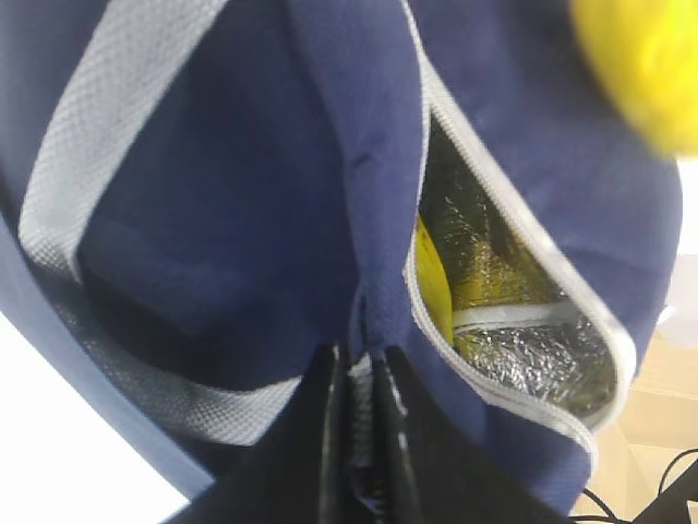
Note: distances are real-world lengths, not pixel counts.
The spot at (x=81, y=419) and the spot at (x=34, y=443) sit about 0.8 inches from each other.
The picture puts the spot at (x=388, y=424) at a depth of 3.5 inches.
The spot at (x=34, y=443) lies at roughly 9.4 inches from the camera.
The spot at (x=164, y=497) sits 10.2 inches from the camera.
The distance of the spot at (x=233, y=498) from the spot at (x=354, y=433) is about 1.5 inches.
